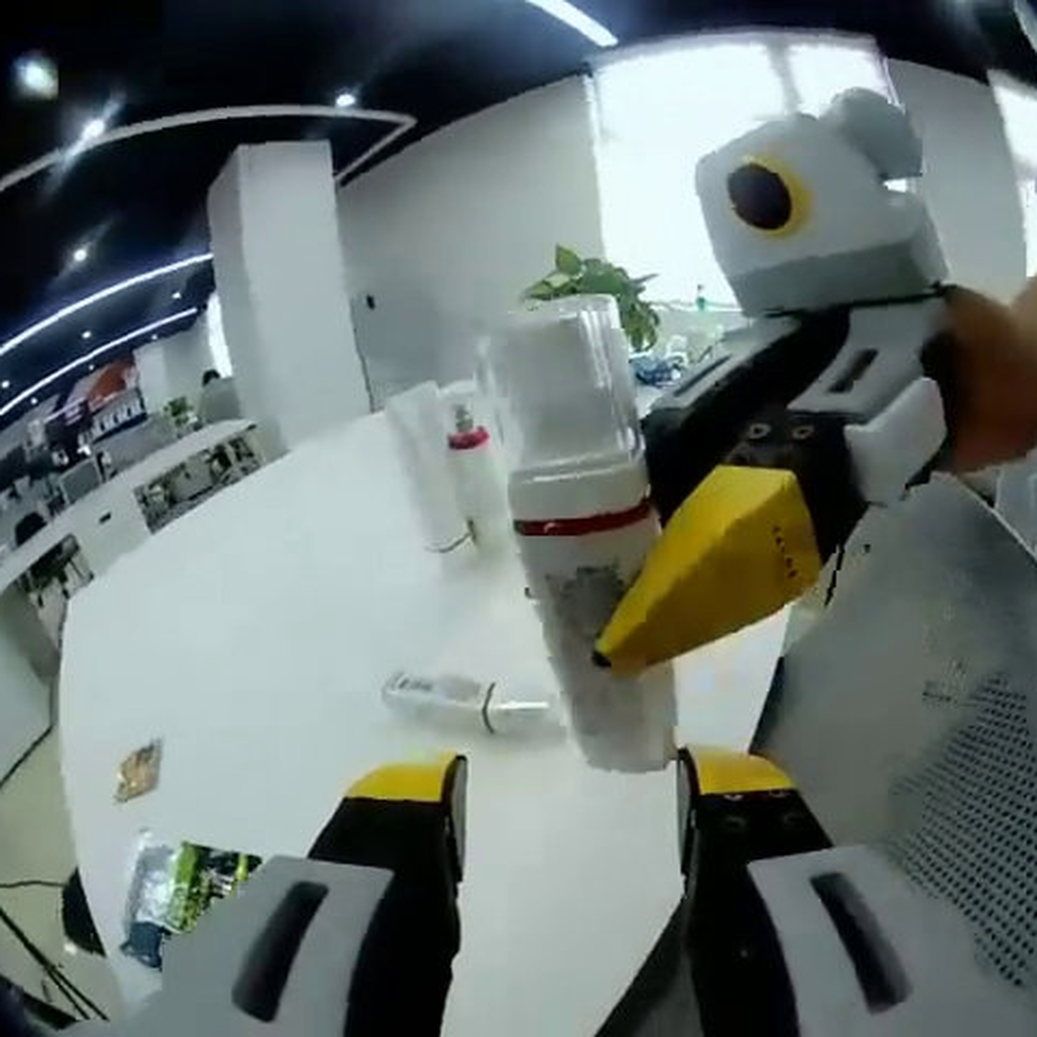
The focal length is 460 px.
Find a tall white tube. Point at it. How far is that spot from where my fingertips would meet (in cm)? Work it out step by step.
Where the fingertips would meet: pixel (555, 722), depth ≈ 12.4 cm
Tall white tube: pixel (558, 355), depth ≈ 7.7 cm
Forward = object depth - fingertip depth = 7.7 - 12.4 = -4.7 cm
Right of the fingertips ≈ 0.2 cm
Down from the fingertips ≈ -8.5 cm
Straight-line distance = sqrt(forward^2 + right^2 + down^2) = sqrt((-4.7)^2 + 0.2^2 + (-8.5)^2) = 9.7 cm
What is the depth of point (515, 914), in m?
0.174
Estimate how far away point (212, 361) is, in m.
3.960
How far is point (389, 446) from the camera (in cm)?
89.6
